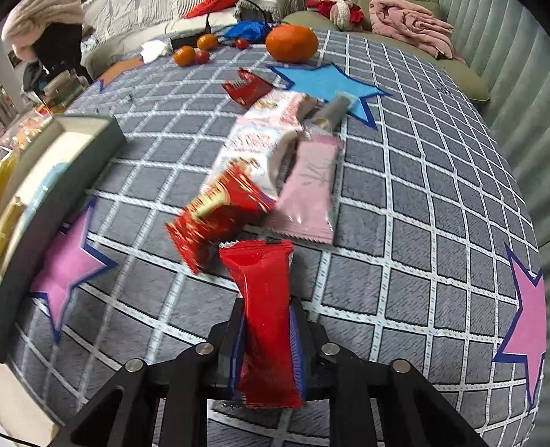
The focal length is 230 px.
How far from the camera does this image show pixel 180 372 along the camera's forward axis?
0.191ft

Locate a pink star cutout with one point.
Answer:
(66, 266)

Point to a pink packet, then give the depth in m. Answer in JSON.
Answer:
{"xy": [309, 191], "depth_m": 0.149}

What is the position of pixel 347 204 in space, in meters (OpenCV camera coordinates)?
(0.053, -0.014, 0.163)

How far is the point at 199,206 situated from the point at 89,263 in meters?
0.109

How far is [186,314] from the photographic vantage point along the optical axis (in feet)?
0.408

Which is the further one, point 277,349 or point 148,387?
point 277,349

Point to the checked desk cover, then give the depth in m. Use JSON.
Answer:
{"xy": [417, 213], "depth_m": 0.162}

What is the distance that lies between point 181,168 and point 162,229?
57 millimetres

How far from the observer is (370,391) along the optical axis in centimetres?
5.9

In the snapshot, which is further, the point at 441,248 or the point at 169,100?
the point at 169,100

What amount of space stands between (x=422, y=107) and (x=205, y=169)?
0.977 ft

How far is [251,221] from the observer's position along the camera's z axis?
5.80 inches

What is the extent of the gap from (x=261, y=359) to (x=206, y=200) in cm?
8.9

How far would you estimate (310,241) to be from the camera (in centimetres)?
14.9

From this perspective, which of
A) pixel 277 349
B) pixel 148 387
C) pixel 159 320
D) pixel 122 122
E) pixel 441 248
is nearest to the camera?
pixel 148 387

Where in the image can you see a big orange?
(291, 42)

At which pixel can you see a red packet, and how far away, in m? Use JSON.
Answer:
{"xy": [266, 319], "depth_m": 0.102}

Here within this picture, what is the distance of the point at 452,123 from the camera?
0.240 meters

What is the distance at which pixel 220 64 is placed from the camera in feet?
0.943

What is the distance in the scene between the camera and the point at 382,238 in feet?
0.494

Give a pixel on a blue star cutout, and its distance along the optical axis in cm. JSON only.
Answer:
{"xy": [326, 87], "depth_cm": 24.9}

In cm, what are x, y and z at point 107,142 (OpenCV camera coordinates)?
(-16.3, -8.4, 17.6)
